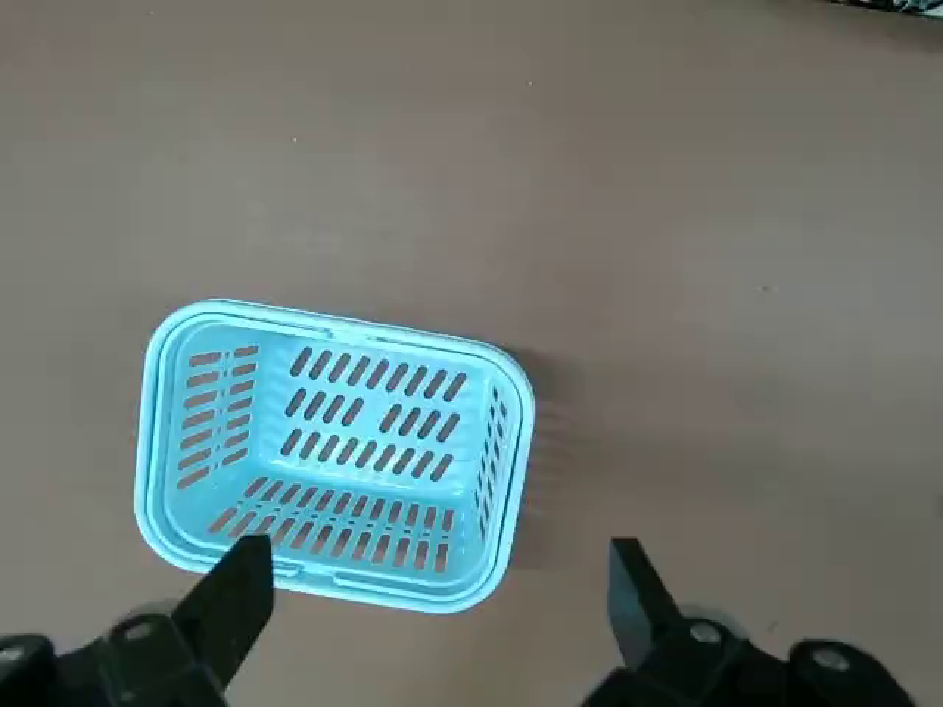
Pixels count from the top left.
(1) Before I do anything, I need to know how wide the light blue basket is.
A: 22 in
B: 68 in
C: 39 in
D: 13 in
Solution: D: 13 in
